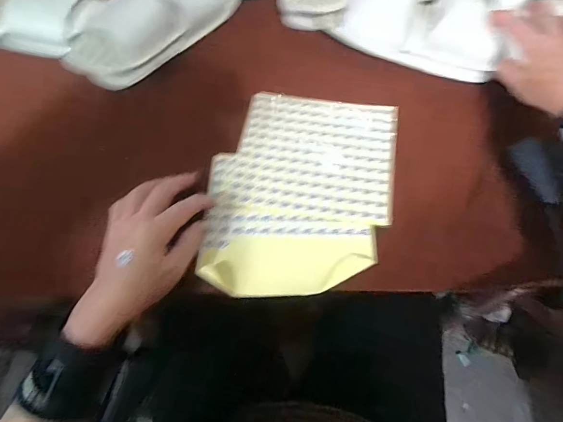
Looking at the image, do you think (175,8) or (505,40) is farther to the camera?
(175,8)

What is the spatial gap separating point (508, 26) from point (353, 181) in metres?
0.261

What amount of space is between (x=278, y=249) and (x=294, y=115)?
0.171 meters

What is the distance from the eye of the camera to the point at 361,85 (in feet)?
1.491

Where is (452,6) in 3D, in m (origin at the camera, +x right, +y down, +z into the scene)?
(0.212, -0.255, 0.421)

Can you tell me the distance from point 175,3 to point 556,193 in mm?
478

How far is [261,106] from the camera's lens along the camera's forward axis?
0.432 meters

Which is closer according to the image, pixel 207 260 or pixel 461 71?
pixel 207 260

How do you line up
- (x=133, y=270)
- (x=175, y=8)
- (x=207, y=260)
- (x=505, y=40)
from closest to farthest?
(x=133, y=270) < (x=207, y=260) < (x=505, y=40) < (x=175, y=8)

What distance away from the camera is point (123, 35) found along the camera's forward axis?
420 millimetres

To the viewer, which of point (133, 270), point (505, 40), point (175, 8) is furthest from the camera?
point (175, 8)

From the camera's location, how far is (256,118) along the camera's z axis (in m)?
0.424

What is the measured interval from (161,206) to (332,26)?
331mm

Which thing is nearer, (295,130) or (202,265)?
(202,265)

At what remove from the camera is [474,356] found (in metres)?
1.010

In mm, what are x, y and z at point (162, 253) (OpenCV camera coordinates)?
(-107, 38, 326)

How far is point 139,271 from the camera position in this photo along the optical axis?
1.023 feet

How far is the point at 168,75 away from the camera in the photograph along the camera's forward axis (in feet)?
1.565

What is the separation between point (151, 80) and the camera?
469 mm

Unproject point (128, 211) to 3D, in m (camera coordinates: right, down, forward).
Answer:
(-0.142, 0.000, 0.337)

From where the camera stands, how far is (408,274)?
0.353 m

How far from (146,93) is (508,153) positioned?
0.436 meters

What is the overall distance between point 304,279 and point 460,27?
1.187 feet
